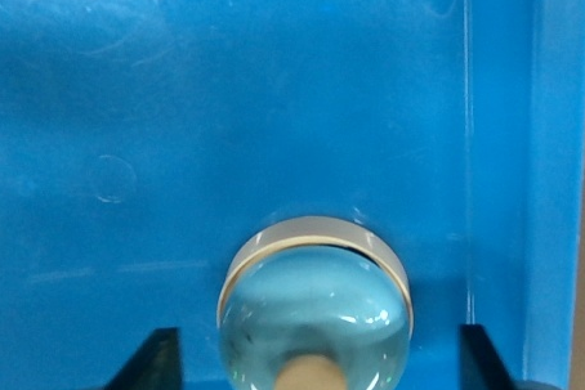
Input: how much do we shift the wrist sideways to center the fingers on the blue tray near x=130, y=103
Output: left 5.6 cm
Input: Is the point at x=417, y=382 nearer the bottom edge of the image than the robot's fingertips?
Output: yes
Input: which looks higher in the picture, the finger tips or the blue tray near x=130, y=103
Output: the blue tray near x=130, y=103
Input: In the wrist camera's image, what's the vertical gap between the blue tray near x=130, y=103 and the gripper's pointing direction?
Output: up 7.7 cm
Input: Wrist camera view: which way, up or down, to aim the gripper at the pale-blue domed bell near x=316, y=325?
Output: up
